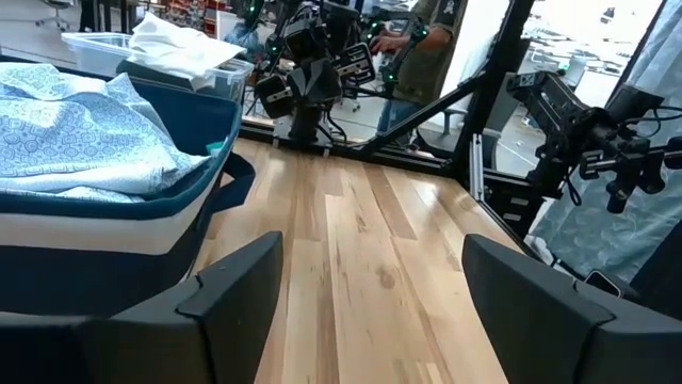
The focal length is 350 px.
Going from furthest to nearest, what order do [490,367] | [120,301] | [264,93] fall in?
[264,93] > [490,367] > [120,301]

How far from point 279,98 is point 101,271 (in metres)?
0.383

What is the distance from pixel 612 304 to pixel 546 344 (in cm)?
1.5

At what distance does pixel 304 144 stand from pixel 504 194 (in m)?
0.497

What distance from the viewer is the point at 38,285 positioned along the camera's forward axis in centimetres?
21.7

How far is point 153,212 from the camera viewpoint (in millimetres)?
198

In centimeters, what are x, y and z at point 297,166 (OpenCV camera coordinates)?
(-7.5, -4.6, 56.6)

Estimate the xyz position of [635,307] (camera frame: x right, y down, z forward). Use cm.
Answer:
(5.4, 2.1, 6.3)

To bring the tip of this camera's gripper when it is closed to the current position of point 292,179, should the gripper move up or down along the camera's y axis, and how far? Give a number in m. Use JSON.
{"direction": "up", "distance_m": 0.042}

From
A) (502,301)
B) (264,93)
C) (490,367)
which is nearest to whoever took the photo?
(502,301)

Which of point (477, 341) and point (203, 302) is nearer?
point (203, 302)

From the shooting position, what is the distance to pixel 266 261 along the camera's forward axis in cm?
8.8

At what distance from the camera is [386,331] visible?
302mm

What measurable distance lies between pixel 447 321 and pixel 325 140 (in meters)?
0.421

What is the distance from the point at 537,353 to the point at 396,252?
13.68 inches

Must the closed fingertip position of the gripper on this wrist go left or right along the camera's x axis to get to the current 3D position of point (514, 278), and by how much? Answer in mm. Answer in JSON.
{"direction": "right", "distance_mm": 30}

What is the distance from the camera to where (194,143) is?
0.410 meters

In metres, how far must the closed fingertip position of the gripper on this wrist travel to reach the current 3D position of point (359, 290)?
0.242

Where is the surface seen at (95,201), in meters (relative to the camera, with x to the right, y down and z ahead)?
(-0.135, 0.003, 0.187)

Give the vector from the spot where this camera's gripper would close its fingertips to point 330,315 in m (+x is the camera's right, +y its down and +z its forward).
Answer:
(-0.021, 0.086, 0.192)

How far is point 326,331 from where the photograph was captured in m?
0.285

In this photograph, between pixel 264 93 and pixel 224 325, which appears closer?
pixel 224 325

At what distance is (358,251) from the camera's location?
39.9 centimetres

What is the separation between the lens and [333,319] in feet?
0.979

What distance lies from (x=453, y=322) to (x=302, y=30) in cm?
42.3

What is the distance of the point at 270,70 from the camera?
551 mm

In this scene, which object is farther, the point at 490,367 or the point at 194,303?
the point at 490,367
